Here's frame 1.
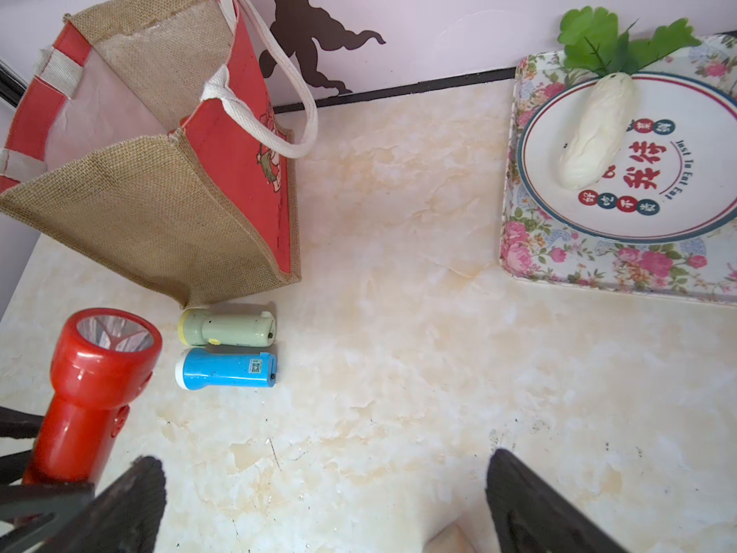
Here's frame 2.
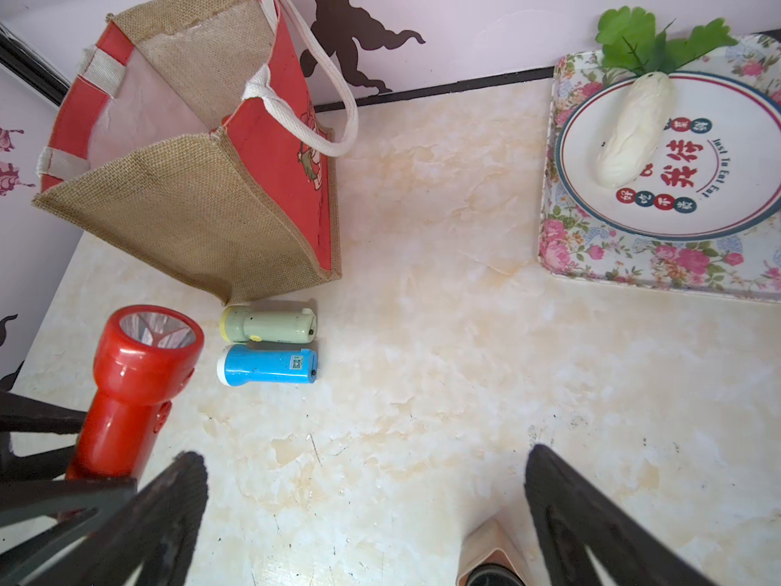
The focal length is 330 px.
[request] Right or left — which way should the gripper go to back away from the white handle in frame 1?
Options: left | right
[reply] right
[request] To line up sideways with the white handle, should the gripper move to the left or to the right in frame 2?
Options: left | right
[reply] left
